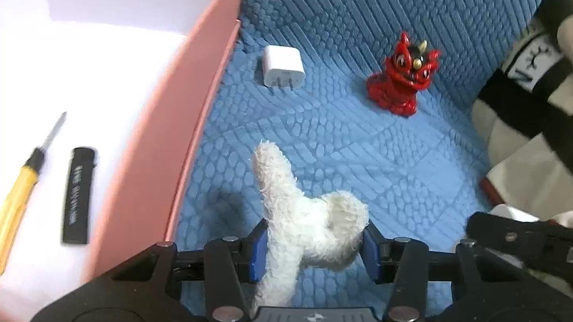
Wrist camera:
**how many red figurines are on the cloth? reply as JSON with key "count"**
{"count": 1}

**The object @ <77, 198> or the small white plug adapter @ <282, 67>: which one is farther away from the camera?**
The small white plug adapter

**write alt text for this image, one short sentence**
A gripper closes around a fluffy white object above a quilted blue cloth, beside an open box with a screwdriver in it.

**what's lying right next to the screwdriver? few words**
a slim black stick-like object

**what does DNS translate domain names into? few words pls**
IP addresses

